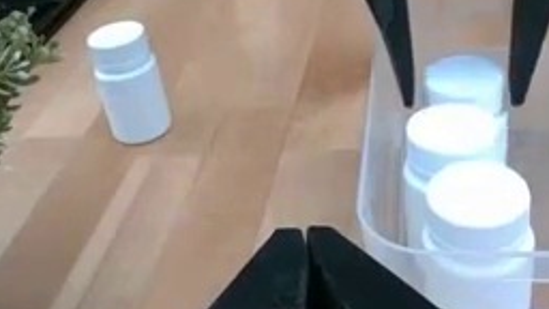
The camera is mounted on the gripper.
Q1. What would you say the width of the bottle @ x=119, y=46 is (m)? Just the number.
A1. 0.039

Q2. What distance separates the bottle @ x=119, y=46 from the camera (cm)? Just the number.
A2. 42.7

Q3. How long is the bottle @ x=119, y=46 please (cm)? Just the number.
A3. 7.9

